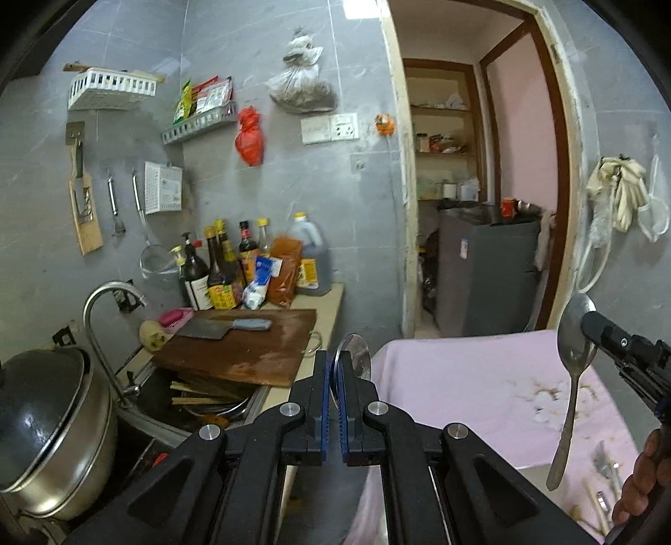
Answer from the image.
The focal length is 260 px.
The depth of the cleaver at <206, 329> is 61.7 cm.
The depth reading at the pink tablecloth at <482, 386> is 39.9 cm.
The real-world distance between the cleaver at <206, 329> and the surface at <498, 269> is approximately 129.8 cm.
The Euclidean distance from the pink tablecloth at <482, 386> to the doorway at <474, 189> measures 181.6 cm.
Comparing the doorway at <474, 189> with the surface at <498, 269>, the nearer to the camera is the surface at <498, 269>.
